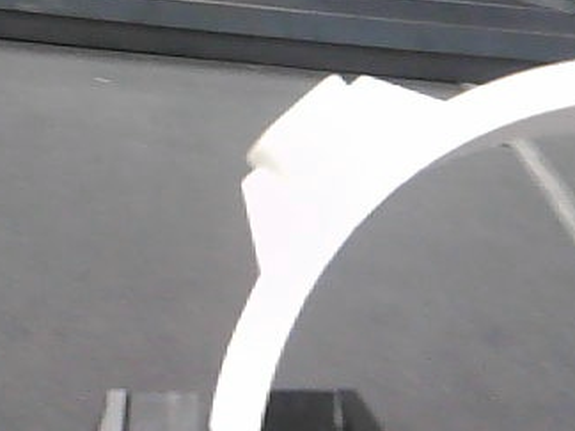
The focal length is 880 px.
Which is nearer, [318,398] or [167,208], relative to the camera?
[318,398]

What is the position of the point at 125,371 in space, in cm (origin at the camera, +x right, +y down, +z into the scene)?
(-11.0, 10.6, 59.0)

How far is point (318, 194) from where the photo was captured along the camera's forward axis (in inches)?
4.54

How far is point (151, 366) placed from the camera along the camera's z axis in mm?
599

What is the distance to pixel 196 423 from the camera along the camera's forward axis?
104 mm

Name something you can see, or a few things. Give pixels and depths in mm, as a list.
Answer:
- white curved pipe [277, 300]: 111 mm

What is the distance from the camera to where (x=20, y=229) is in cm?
73.6

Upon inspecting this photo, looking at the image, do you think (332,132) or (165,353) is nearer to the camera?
(332,132)

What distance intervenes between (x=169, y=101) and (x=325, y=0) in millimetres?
453

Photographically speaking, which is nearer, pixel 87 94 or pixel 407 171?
pixel 407 171

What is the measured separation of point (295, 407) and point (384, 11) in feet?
4.33

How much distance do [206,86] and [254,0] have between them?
1.115 ft

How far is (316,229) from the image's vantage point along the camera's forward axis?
11.3 cm

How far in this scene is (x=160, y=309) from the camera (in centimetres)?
66.0

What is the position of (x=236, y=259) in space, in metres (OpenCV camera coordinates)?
(-0.043, 0.037, 0.735)

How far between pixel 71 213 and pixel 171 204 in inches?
3.63

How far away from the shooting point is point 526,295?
747 millimetres

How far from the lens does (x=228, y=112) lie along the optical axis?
1014 mm
